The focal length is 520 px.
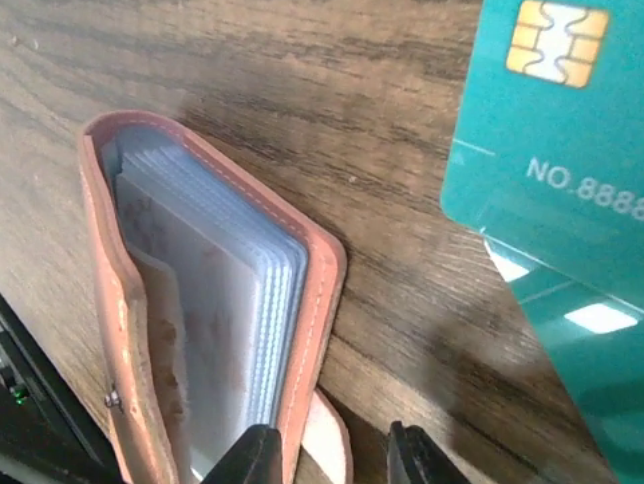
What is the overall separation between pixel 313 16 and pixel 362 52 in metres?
0.013

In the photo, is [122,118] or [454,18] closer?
[454,18]

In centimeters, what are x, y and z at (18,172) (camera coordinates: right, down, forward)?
(-16.0, -3.7, 27.7)

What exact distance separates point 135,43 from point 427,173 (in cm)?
9.9

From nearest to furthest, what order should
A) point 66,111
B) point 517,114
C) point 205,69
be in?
1. point 517,114
2. point 205,69
3. point 66,111

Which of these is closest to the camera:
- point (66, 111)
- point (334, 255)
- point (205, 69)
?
point (334, 255)

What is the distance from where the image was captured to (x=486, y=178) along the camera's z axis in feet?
0.247

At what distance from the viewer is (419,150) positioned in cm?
8.5

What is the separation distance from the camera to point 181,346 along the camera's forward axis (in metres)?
0.121

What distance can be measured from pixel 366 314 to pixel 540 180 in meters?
0.046

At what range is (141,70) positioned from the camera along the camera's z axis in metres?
0.146

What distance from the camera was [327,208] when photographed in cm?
10.4

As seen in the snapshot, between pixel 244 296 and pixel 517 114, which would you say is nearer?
pixel 517 114

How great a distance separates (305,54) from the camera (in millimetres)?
97

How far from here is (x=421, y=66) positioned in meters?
0.080

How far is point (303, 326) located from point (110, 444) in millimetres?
290

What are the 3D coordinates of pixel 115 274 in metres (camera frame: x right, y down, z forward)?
(-0.039, 0.006, 0.100)

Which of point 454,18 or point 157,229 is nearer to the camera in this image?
point 454,18

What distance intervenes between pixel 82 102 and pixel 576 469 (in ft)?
0.597

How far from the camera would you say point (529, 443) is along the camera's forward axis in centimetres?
8.3

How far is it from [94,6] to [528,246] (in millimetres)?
144

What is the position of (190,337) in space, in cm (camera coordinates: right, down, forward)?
(-3.0, 2.2, 11.9)

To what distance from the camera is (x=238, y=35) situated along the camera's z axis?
4.33 inches
